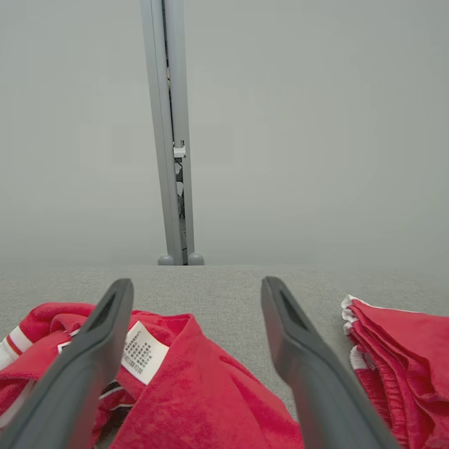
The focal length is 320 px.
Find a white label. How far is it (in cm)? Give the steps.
Location: (145, 351)
Endpoints: (127, 369), (155, 338)
Apparent size = √((155 - 127)² + (369 - 338)²) = 42 px
True size ≈ 2.4 cm
Depth = focal length × true size / apparent size = 320 × 2.4 / 42 = 18.3 cm
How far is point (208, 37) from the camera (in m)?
0.564
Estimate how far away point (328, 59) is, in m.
0.563
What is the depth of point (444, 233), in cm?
69.6
